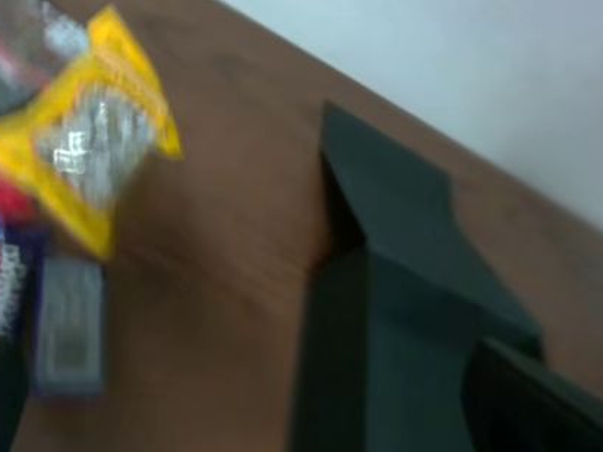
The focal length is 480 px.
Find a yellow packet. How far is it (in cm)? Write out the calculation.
Pixel: (69, 147)
Edge pixels: (36, 196), (158, 84)
Size in the image = sqrt((158 - 36)^2 + (196 - 84)^2) = 166 px
Actual size: about 11.3 cm
Distance from the camera = focal length * actual size / size in the image = 480 * 11.3 / 166 = 32.7 cm
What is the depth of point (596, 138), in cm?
66.2
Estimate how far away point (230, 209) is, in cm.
41.1
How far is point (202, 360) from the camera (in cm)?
33.4
